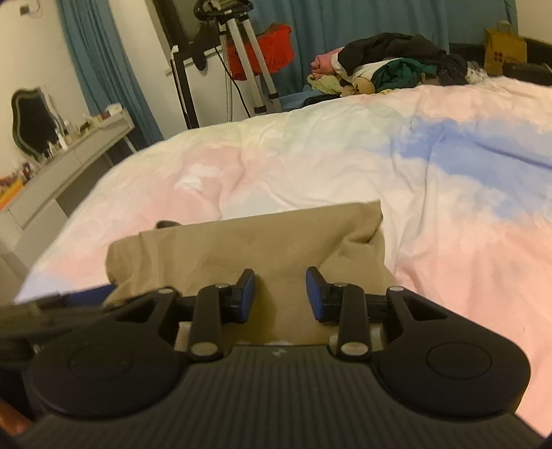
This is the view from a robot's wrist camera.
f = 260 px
Relative to the camera, is the surface at (481, 285) nearer than the surface at (490, 183)?
1: Yes
2: No
1
the depth at the surface at (86, 108)?
1: 92.5cm
2: 138.6cm
3: 207.7cm
2
How far is the surface at (324, 204) from where the picture was taken?
1: 13.6cm
2: 24.6cm
3: 7.5cm
2
How far is the surface at (490, 183) located from the surface at (457, 169)?
1: 9.3cm
2: 2.0cm
3: 4.3cm
3
In this picture, how far from the camera is the surface at (297, 75)?
1: 254.9cm
2: 508.8cm
3: 127.7cm
4: 64.0cm
3
Checking: how far is the surface at (457, 169) from my camera right now?
1: 13.4cm
2: 22.9cm
2
distance from the surface at (324, 204) to the surface at (481, 285)?
1: 11.5cm
2: 16.1cm
2
Is the surface at (444, 288) in excess of 24cm from the lens?
1: Yes
2: No
2
